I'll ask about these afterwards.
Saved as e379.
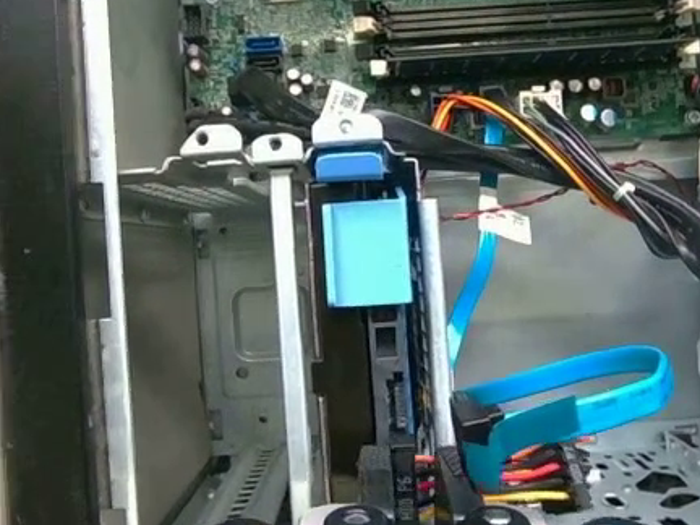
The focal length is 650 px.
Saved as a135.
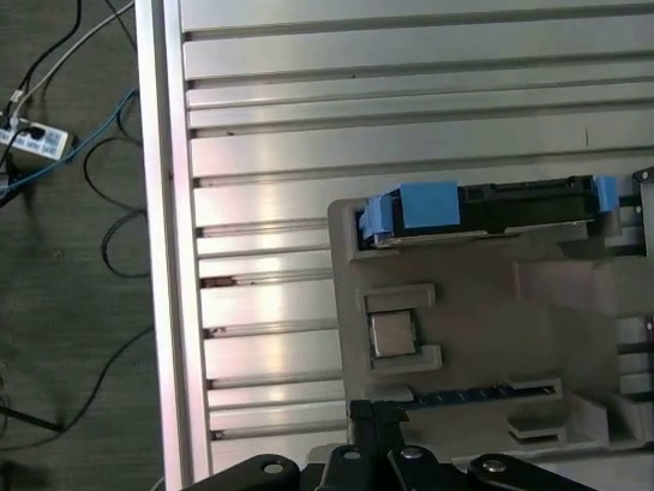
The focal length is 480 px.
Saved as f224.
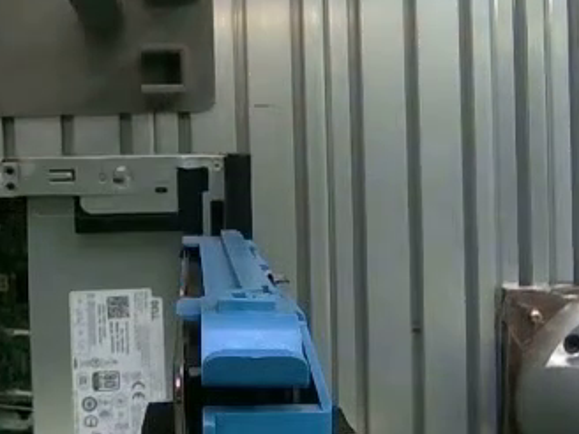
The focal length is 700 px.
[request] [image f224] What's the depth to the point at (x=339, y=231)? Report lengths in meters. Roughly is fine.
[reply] Estimated at 0.50 m.
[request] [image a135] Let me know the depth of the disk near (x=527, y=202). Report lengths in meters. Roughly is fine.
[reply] That's 0.22 m.
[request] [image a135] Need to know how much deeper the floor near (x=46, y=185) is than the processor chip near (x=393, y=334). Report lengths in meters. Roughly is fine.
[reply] Around 0.87 m deeper.
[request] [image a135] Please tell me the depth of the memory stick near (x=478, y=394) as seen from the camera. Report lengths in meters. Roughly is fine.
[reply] Somewhere near 0.35 m.
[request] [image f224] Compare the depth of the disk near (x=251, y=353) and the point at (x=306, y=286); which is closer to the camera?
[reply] The disk near (x=251, y=353), I think.
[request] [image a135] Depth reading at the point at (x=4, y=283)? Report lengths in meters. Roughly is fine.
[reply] That's 1.22 m.
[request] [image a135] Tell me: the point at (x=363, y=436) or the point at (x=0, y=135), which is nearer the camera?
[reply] The point at (x=363, y=436) is closest.
